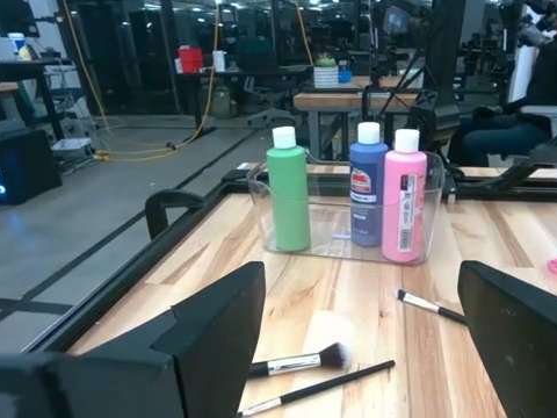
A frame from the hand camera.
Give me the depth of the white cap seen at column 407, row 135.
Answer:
Approx. 42.1 cm.
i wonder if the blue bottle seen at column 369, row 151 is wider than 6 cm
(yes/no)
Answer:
No.
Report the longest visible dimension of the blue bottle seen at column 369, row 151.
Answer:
Approx. 15.7 cm.
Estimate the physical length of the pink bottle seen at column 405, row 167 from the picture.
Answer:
Approx. 16.7 cm.
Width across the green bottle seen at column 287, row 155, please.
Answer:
Approx. 4.5 cm.
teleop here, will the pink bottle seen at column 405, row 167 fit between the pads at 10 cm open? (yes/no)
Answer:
Yes.
